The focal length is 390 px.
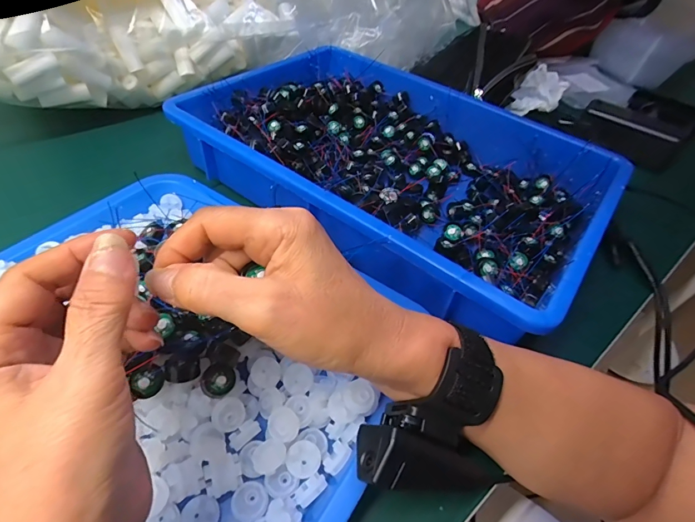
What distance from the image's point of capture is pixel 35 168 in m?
0.43

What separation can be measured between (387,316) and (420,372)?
1.34 inches

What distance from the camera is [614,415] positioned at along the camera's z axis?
233 mm

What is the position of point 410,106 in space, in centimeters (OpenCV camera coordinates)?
(8.3, -20.4, 51.0)

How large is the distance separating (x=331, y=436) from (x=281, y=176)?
0.701 ft

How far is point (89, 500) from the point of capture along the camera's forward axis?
12.7 centimetres

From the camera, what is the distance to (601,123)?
1.757 feet

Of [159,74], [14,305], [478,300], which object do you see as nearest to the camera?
[14,305]

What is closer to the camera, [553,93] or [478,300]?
[478,300]

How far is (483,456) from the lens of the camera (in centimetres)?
24.7

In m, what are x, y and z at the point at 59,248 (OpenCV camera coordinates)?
(-0.120, -0.005, 0.162)

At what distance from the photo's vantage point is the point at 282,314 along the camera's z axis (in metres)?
0.17

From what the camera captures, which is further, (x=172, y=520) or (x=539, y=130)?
(x=539, y=130)

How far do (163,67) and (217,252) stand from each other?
414 millimetres

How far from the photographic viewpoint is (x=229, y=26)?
480 millimetres

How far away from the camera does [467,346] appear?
0.691ft

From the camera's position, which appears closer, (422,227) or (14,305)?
(14,305)

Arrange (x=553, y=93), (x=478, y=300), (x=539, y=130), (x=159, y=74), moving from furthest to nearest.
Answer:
(x=553, y=93)
(x=159, y=74)
(x=539, y=130)
(x=478, y=300)

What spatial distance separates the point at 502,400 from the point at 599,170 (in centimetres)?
31.9

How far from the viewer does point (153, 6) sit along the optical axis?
18.20 inches

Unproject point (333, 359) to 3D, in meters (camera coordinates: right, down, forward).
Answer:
(-0.007, 0.046, 0.181)

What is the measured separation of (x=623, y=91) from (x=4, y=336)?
815 millimetres

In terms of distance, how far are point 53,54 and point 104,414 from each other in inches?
17.71
